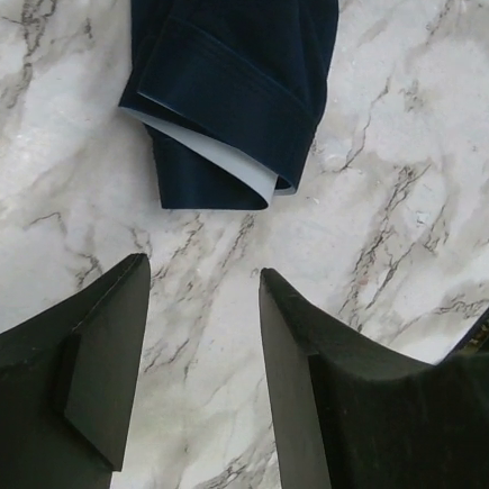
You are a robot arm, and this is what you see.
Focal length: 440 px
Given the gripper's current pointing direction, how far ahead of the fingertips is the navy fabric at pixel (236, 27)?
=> Approx. 0.089 m.
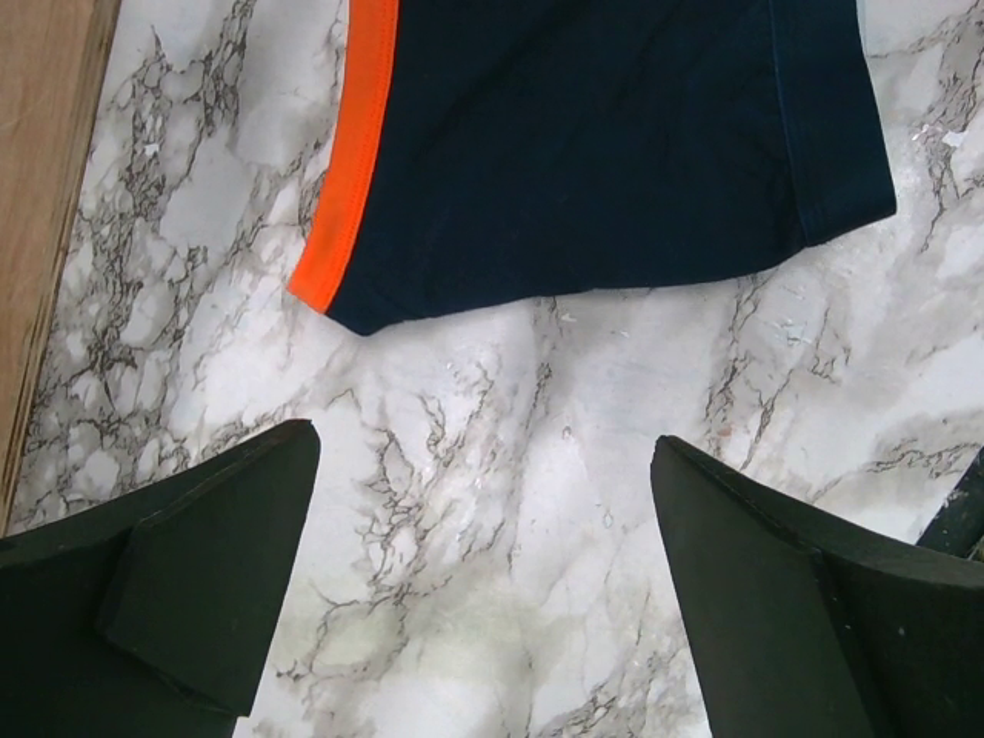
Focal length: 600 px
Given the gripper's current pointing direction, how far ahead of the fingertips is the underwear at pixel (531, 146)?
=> Approx. 0.158 m.
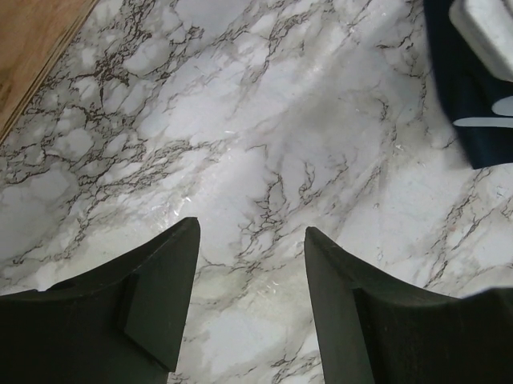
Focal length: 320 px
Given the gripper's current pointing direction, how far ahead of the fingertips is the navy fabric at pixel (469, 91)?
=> Approx. 0.124 m.
